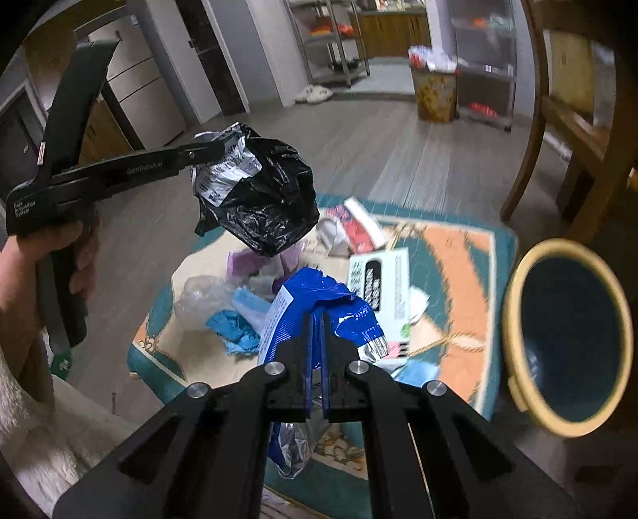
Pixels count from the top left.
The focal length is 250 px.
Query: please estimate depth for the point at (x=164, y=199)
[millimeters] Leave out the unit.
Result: 1160
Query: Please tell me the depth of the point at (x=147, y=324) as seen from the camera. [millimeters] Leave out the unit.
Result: 339
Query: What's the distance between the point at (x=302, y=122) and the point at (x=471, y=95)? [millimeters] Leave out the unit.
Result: 1002
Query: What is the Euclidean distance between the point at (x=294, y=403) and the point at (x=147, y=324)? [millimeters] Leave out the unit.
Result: 400
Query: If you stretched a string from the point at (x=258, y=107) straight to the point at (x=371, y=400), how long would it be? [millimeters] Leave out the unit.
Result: 2184
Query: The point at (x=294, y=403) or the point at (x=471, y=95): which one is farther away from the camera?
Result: point at (x=471, y=95)
